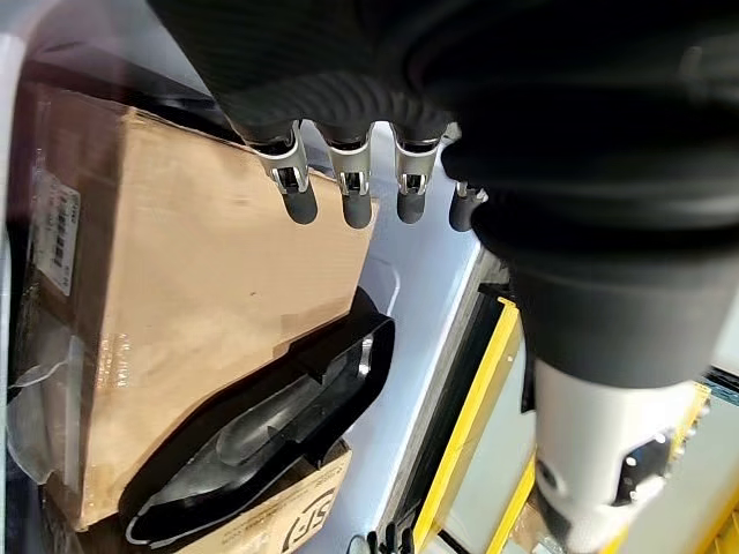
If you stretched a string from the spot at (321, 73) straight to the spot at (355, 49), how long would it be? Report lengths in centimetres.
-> 1.1 centimetres
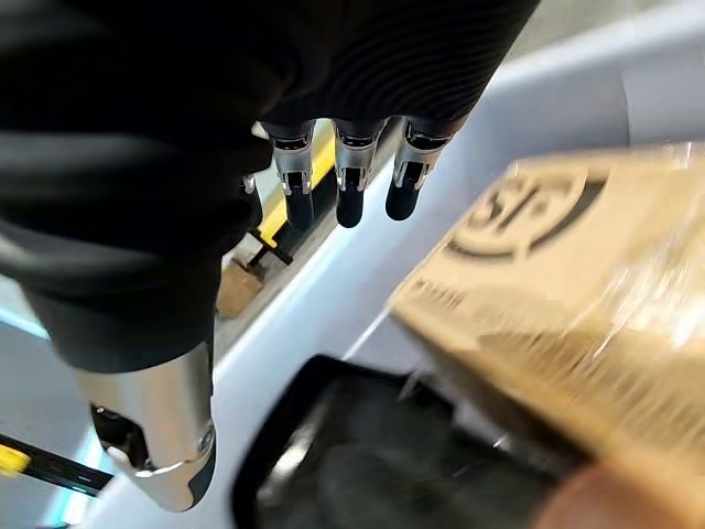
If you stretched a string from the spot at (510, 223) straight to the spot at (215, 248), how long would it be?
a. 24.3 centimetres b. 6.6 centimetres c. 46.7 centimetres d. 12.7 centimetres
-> a. 24.3 centimetres
